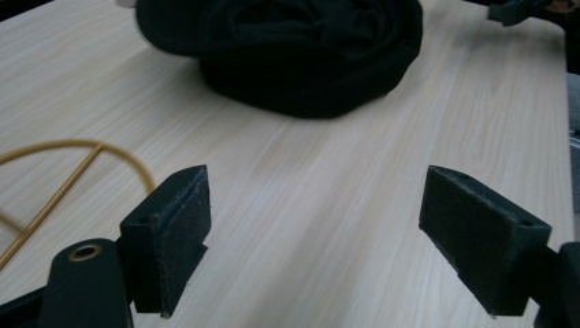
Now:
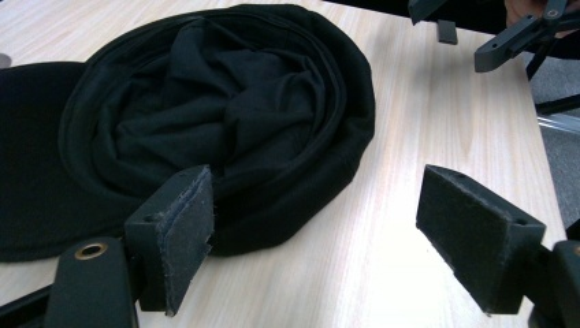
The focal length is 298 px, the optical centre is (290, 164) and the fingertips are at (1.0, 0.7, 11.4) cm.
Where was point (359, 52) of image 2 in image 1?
[415, 0]
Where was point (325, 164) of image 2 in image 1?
[380, 62]
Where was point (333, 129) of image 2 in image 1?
[389, 42]
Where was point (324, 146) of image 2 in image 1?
[381, 52]
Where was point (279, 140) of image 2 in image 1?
[347, 48]
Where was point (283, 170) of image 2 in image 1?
[348, 56]
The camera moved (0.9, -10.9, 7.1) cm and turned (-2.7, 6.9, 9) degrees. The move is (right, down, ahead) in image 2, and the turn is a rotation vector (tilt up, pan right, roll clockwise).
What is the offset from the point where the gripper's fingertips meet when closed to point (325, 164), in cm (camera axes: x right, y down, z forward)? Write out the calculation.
Match in image 1: (380, 62)
Lens distortion: small
Without the rotation = (380, 62) rotated by (2.7, -6.9, -9) degrees = (326, 39)
Parallax in y = 39 - 164 = -125 px
Pixels from centre = 39 - 164 = -125 px
Depth = (focal length × move down - pixels from centre × move ahead) / parallax = (298 × (-10.9) - (-125) × 7.1) / (-125) = (-3248.2 - (-887.5)) / (-125) = -2360.7 / (-125) = 18.9 cm
Right of the camera = (x - centre x) × depth / focal length = (325 - 290) × 18.9 / 298 = 2.2 cm
Down from the camera = (y - centre y) × depth / focal length = (164 - 164) × 18.9 / 298 = 0.0 cm
From the fingertips = (right, down, depth) - fingertips = (2.2, 0.0, 18.9) - (1.0, 0.7, 11.4) = (1.2, -0.7, 7.5) cm
Would closing now pinch that exact spot? no
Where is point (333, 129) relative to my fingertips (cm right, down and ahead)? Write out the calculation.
Match in image 1: (389, 42)
Lens distortion: small
Without the rotation = (389, 42) rotated by (2.7, -6.9, -9) degrees = (331, 18)
Parallax in y = 18 - 129 = -111 px
Pixels from centre = 18 - 164 = -146 px
Depth = (focal length × move down - pixels from centre × move ahead) / parallax = (298 × (-10.9) - (-146) × 7.1) / (-111) = (-3248.2 - (-1036.6)) / (-111) = -2211.6 / (-111) = 19.9 cm
Right of the camera = (x - centre x) × depth / focal length = (333 - 290) × 19.9 / 298 = 2.9 cm
Down from the camera = (y - centre y) × depth / focal length = (129 - 164) × 19.9 / 298 = -2.3 cm
From the fingertips = (right, down, depth) - fingertips = (2.9, -2.3, 19.9) - (1.0, 0.7, 11.4) = (1.9, -3.0, 8.5) cm
Would closing now pinch that exact spot? no
